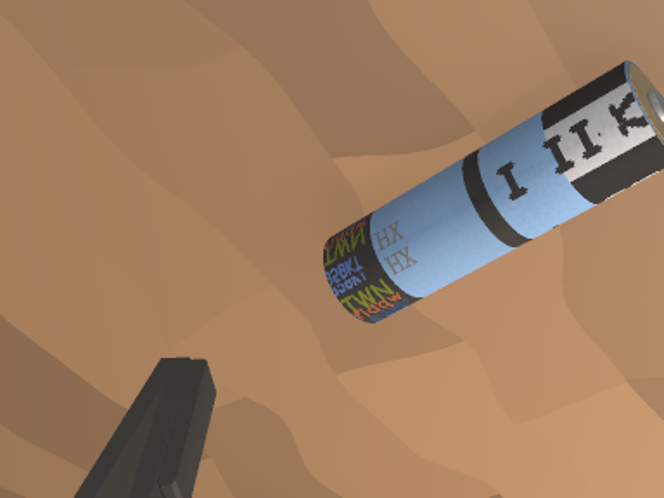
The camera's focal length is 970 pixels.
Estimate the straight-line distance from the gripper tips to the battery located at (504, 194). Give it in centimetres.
3.2 centimetres
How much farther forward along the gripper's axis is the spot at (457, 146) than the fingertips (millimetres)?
48 millimetres
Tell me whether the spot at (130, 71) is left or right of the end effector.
left
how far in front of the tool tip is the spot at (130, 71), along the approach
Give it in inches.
1.9 inches
